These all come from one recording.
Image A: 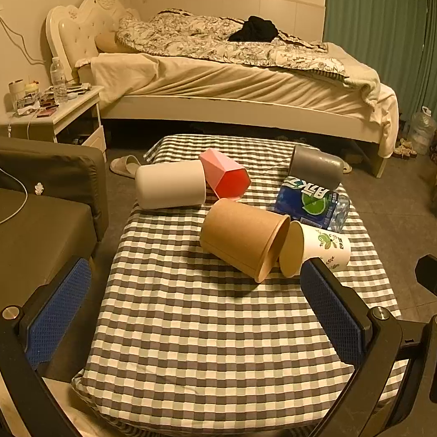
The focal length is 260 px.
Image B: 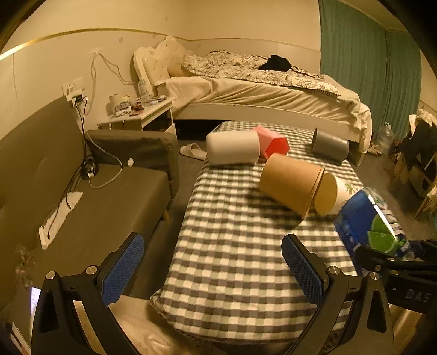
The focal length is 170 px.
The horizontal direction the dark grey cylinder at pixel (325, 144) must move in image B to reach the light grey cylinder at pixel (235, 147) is left.
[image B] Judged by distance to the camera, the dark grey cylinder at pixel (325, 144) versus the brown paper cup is farther.
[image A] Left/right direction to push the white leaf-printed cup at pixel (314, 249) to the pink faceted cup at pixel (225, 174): left.
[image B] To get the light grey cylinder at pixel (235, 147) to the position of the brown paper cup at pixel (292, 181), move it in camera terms 2.6 inches right, 2.7 inches down and 3.8 inches back.
